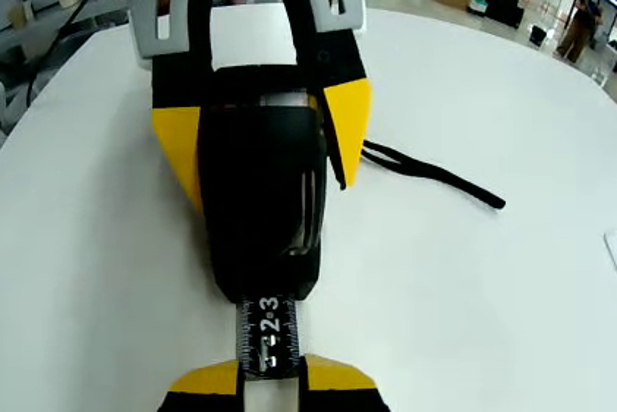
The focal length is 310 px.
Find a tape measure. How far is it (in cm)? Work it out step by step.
Location: (268, 346)
Endpoints: (238, 338), (297, 336)
Apparent size = √((297 − 238)² + (338 − 336)²) = 59 px
Actual size ≈ 2.4 cm
Depth = focal length × actual size ÷ apparent size = 310 × 2.4 ÷ 59 = 12.6 cm
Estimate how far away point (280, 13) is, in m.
0.364
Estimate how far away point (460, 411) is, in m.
0.103
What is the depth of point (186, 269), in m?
0.148
